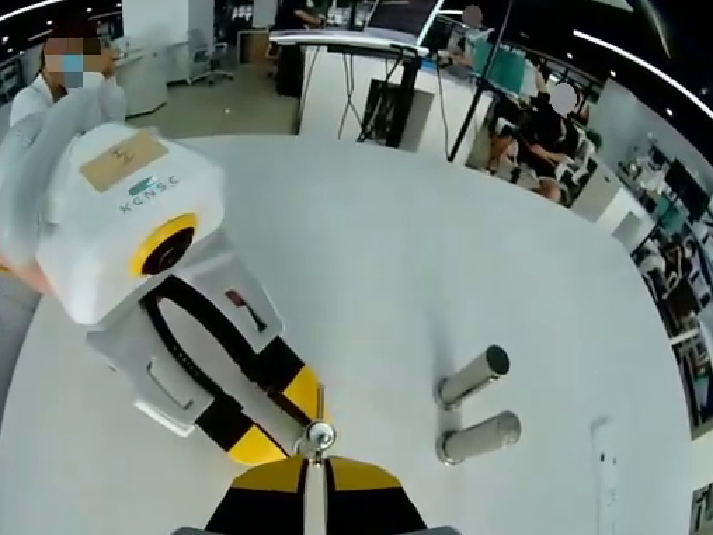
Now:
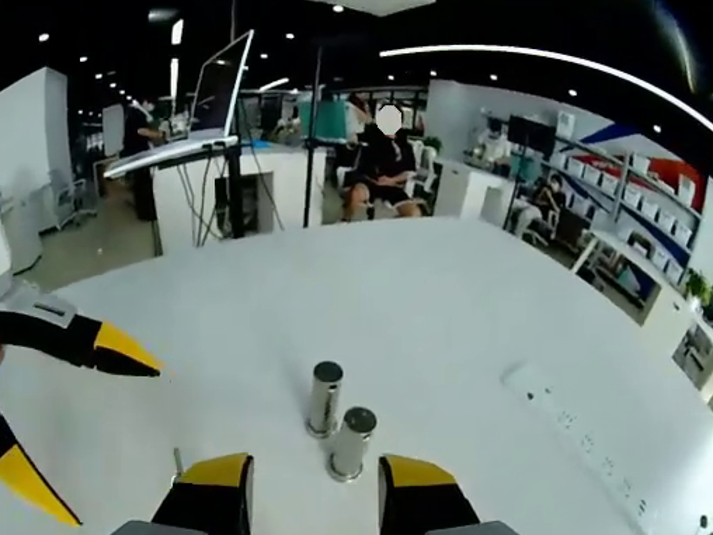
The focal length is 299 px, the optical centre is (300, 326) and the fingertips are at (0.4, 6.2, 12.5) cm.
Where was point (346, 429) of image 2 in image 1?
[492, 426]
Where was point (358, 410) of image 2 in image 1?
[510, 415]
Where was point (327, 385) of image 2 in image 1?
[491, 373]
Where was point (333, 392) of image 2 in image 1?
[491, 381]
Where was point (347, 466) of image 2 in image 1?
[461, 454]
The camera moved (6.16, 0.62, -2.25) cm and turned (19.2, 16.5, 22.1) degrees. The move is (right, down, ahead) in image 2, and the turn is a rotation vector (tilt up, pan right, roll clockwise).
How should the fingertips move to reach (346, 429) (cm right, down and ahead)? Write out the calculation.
Match in image 1: (492, 426)
Lens distortion: too large to triangulate
Depth ≈ 16.0 cm
Right of the camera ≈ 2.6 cm
Down from the camera ≈ 5.8 cm
From the fingertips = (right, down, depth) - fingertips = (2.6, 5.8, 16.0) - (0.4, 6.2, 12.5) = (2.2, -0.4, 3.5) cm
Is that point where the fingertips would close? no
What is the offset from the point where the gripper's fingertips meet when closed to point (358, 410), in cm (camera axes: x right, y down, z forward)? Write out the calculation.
Match in image 1: (510, 415)
Lens distortion: too large to triangulate
Depth ≈ 16.4 cm
Right of the camera ≈ 3.3 cm
Down from the camera ≈ 4.8 cm
From the fingertips = (right, down, depth) - fingertips = (3.3, 4.8, 16.4) - (0.4, 6.2, 12.5) = (2.9, -1.4, 3.9) cm
Is that point where the fingertips would close? no
